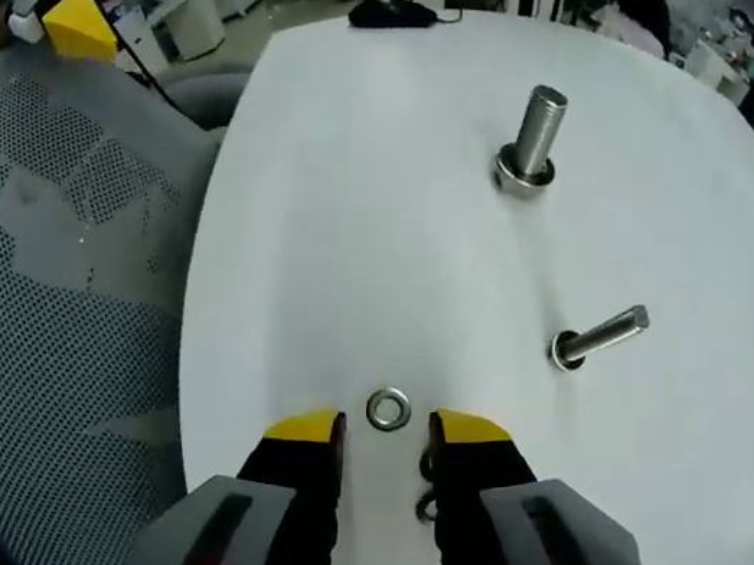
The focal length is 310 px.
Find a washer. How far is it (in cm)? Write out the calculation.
Position in the image: (388, 408)
Edges: (366, 409), (410, 409)
Span in pixels = 410 - 366 = 44 px
True span ~ 1.9 cm
Depth = focal length * true span / span in pixels = 310 * 1.9 / 44 = 13.4 cm
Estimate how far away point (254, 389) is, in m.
0.13
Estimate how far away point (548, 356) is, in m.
0.12
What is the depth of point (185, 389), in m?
0.13
